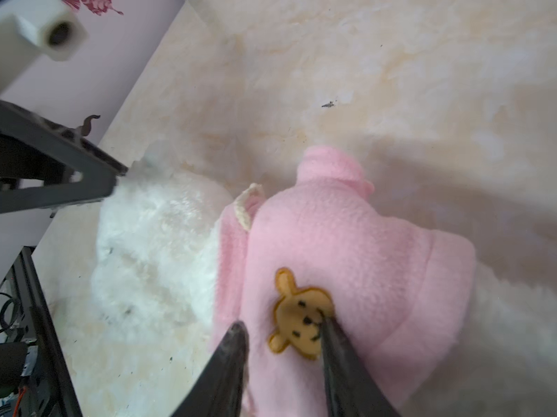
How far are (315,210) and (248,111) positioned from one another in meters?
0.250

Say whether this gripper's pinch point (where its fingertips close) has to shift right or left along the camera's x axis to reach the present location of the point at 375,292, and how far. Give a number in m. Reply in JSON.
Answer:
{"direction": "right", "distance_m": 0.033}

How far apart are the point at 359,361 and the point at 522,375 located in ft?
0.412

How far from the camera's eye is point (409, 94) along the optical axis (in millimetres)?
205

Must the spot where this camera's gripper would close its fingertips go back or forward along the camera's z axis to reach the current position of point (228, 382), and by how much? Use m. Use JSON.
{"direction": "back", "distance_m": 0.024}

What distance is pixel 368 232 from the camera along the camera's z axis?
0.089 metres

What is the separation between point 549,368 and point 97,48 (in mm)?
818

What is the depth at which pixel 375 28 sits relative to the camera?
0.813 ft

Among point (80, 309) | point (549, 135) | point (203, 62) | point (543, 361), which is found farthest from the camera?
point (203, 62)

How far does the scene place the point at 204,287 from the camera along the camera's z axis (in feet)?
0.451

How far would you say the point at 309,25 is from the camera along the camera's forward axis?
0.306 m

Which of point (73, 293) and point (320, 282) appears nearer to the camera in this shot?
point (320, 282)

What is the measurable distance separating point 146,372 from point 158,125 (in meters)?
0.355

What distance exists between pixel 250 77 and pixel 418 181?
0.267 meters

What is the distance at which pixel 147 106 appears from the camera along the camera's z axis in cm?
47.3

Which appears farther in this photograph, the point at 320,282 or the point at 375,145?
the point at 375,145

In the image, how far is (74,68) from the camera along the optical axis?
519 millimetres

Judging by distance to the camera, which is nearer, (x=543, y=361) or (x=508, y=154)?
(x=543, y=361)

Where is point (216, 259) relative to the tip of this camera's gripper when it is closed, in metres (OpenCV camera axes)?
(-0.035, -0.020, 0.035)

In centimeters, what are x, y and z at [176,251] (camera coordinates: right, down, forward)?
(-6.8, 2.7, 15.9)

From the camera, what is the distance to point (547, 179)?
0.143 metres

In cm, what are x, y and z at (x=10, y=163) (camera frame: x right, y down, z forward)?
(-15.9, -2.5, 14.0)

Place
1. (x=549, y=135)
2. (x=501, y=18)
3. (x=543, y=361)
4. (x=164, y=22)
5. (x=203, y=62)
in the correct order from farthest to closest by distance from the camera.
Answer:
(x=164, y=22) > (x=203, y=62) > (x=501, y=18) > (x=549, y=135) > (x=543, y=361)

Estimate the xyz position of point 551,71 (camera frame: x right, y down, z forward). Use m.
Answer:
(0.193, -0.090, 0.158)

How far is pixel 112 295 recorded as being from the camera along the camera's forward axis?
0.172 m

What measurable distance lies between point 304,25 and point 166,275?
33.4 centimetres

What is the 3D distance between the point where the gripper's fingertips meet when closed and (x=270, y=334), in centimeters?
0.5
